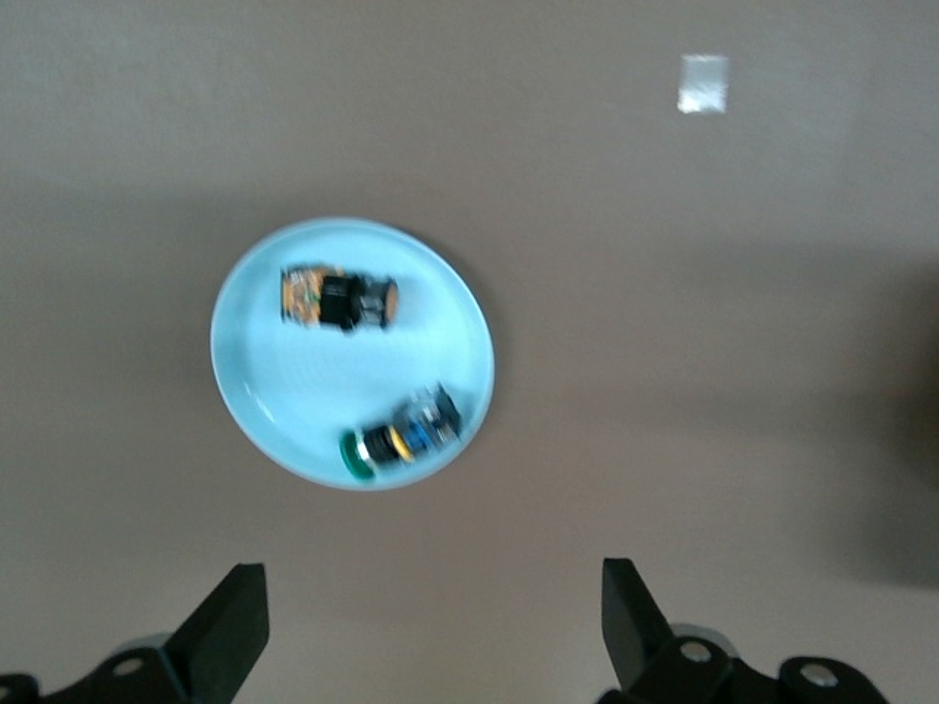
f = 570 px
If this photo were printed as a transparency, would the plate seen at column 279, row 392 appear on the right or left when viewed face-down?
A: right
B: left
A
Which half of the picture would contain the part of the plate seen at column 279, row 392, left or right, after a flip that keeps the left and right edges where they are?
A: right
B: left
B
